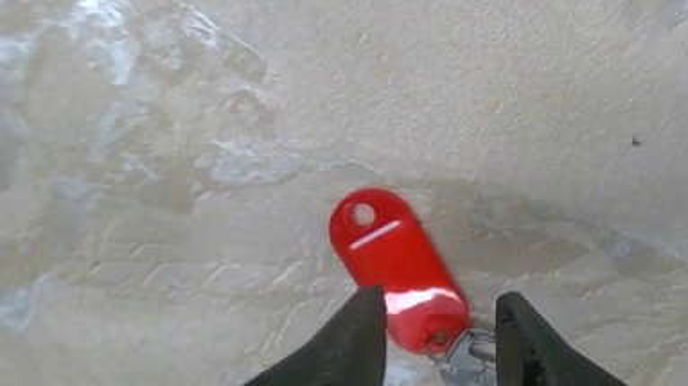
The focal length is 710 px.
I need the distance between the fingertips and the red tag at pixel (381, 241). I need it in cm.
3.4 cm.
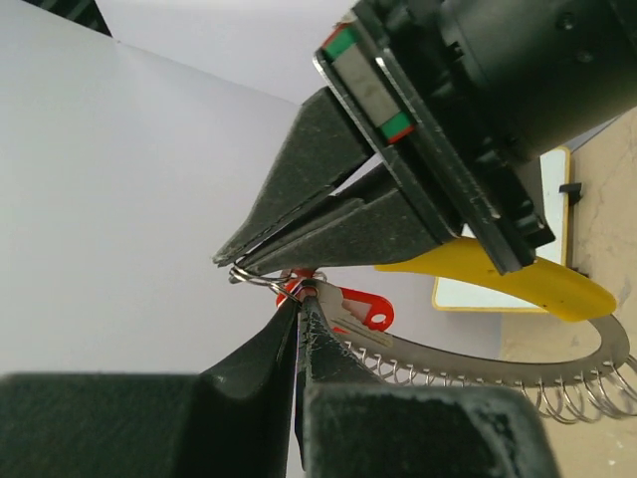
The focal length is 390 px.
I need the distance between the fingertips and the yellow segment at pixel (547, 284). I need it in cm.
8.3 cm.
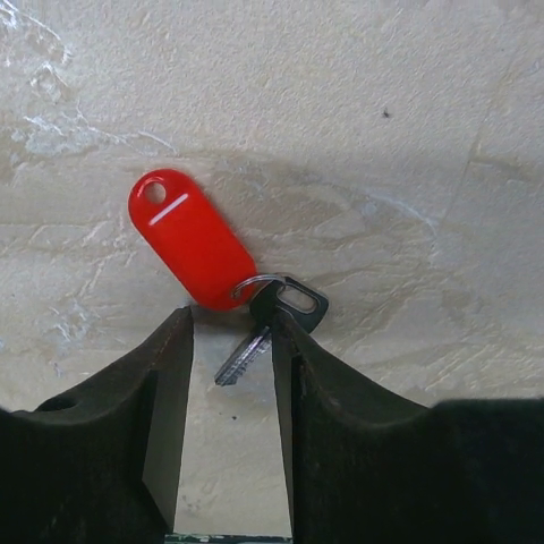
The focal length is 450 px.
I need the distance between the fingertips and the red tag at pixel (172, 214). I need it in cm.
4.2 cm.
